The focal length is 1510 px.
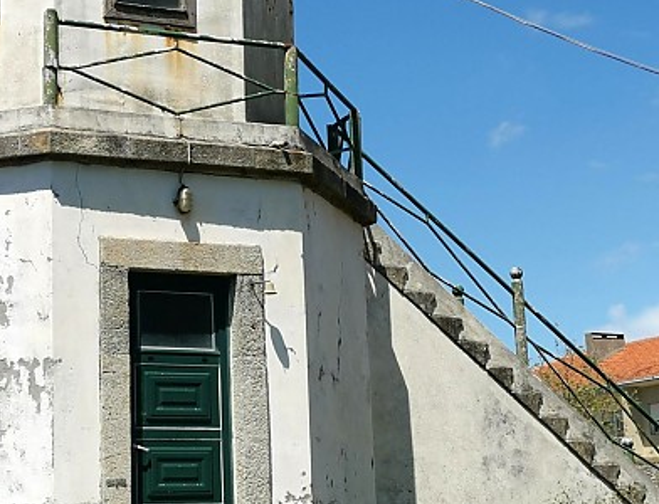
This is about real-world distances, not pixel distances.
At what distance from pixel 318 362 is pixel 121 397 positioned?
1.83m

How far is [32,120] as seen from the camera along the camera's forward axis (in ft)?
38.5

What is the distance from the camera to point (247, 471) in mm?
11870

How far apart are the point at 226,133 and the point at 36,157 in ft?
5.25

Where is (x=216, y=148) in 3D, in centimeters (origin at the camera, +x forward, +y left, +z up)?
(1214, 91, 83)

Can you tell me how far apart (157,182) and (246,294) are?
1.15m

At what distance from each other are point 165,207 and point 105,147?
28.3 inches

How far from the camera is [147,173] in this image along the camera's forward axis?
39.3 feet

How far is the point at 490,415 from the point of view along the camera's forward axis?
49.8 ft

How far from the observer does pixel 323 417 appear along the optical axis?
41.1ft

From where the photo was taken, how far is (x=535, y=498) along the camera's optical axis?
15248mm

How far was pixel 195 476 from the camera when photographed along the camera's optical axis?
11.9 metres

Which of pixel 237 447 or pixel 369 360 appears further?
pixel 369 360

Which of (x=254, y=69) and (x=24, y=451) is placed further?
(x=254, y=69)

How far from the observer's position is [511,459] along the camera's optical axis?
15.2 m

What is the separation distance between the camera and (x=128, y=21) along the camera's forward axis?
503 inches

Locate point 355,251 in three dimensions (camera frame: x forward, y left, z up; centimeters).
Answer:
(1413, -24, 1)

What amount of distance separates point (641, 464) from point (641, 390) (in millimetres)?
31930

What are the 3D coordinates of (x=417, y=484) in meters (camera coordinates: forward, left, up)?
(14.57, -0.84, -2.21)

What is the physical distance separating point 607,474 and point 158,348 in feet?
19.2
